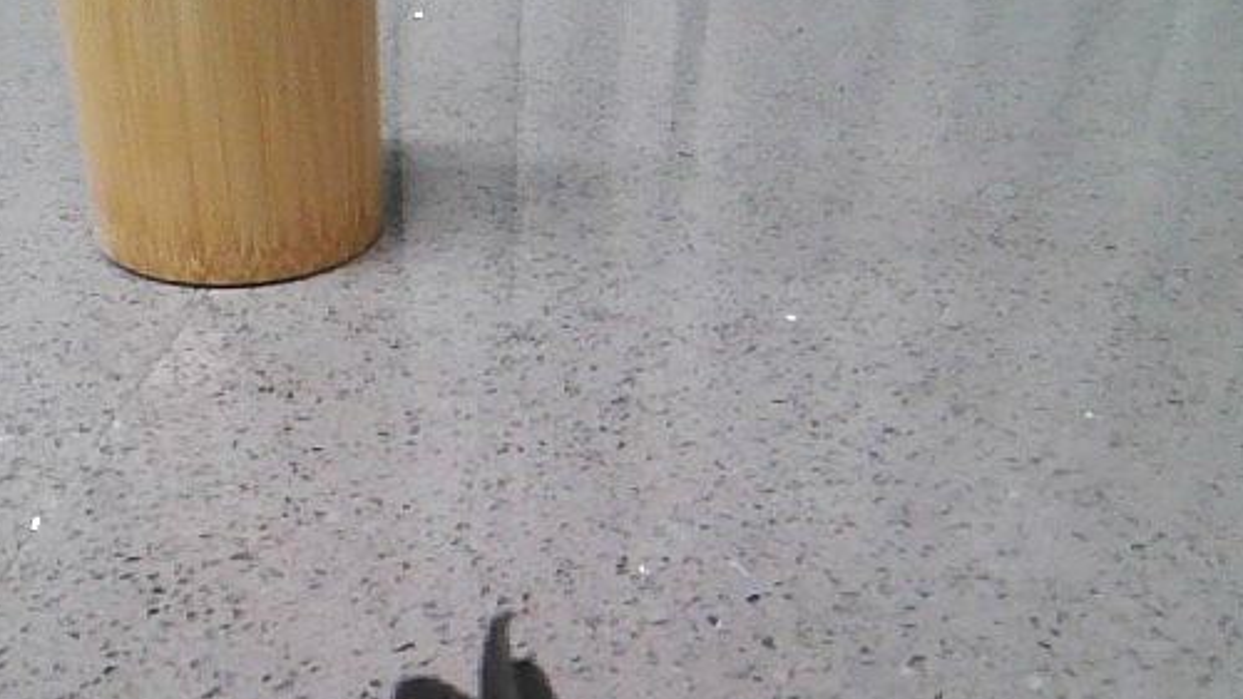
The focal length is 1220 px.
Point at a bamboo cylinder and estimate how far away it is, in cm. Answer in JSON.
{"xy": [215, 65], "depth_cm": 28.6}
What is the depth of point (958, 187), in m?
0.372
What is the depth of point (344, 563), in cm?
22.4
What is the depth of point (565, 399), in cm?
27.2
